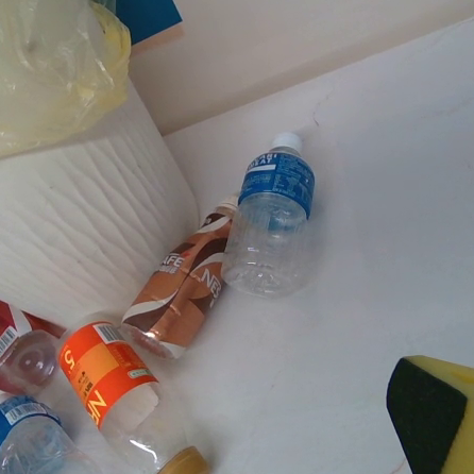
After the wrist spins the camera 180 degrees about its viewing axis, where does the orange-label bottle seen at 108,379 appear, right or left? Right.
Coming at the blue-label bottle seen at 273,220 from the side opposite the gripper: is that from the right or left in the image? Right.
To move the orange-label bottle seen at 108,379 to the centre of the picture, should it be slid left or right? Right.
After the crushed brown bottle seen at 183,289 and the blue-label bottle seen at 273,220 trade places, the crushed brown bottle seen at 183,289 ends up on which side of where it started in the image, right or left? Right.
